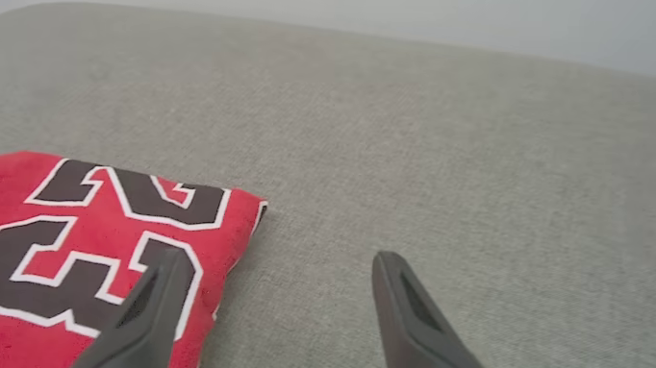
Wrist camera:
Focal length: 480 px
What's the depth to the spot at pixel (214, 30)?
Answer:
42.9 cm
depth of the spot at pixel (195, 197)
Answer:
19.7 cm
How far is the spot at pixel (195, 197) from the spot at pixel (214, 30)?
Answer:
27.9 cm
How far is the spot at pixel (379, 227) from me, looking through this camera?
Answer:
23.1 cm
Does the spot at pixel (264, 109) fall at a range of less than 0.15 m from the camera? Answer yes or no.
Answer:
No
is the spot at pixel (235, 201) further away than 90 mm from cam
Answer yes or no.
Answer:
Yes
